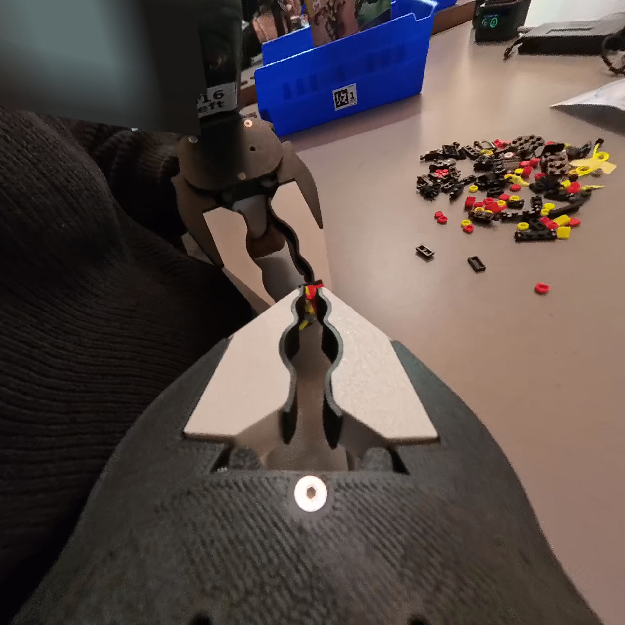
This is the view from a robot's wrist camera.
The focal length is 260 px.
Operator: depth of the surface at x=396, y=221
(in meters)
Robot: About 0.287 m.
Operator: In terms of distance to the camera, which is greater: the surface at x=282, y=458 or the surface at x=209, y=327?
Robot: The surface at x=209, y=327.
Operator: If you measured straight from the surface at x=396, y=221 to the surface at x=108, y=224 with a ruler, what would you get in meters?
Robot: About 0.266 m.
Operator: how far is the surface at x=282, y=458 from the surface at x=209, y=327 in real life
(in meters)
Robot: About 0.122 m.
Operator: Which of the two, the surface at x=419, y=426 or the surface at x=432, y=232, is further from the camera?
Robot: The surface at x=432, y=232.
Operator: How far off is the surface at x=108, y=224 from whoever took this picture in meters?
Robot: About 0.204 m.
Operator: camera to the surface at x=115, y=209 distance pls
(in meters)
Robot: About 0.236 m.
